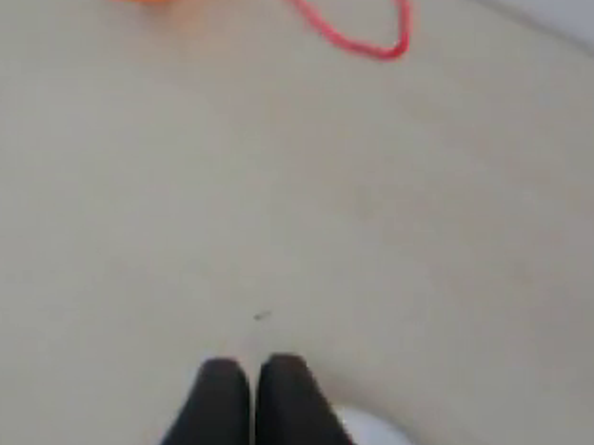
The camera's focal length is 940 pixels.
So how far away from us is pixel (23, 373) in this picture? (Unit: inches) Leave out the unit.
15.5

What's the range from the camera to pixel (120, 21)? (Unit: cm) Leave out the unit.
47.7

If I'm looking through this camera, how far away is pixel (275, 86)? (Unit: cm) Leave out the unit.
41.3

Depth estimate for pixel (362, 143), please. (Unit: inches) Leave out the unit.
14.9

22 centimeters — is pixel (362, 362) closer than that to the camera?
nope

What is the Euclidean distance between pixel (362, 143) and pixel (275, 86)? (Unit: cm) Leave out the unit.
5.7

